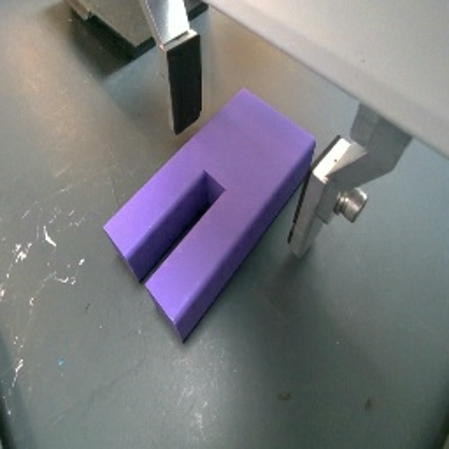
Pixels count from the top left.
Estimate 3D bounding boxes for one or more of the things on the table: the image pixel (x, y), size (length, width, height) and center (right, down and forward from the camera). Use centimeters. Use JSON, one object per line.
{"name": "purple U-shaped block", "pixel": [192, 225], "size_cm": [9.9, 5.3, 2.0], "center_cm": [-0.3, -0.9, 14.3]}

